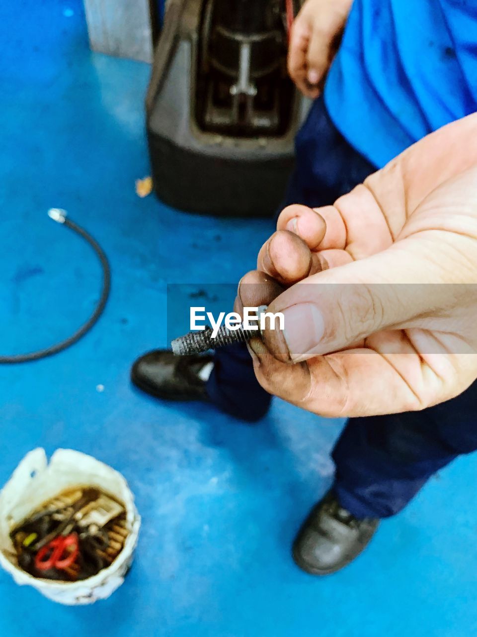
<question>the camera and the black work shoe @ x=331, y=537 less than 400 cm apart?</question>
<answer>Yes.</answer>
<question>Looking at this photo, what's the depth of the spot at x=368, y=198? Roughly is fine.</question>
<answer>About 136 cm.</answer>
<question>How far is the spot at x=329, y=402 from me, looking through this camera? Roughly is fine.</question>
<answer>About 117 cm.</answer>
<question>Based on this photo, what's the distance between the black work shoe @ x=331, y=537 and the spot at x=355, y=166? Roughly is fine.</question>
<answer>About 89 cm.</answer>
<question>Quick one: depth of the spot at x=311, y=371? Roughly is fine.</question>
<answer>About 116 cm.</answer>
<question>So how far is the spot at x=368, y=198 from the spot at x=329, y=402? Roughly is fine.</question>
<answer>About 43 cm.</answer>
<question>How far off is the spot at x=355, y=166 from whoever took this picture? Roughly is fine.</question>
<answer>About 147 cm.</answer>
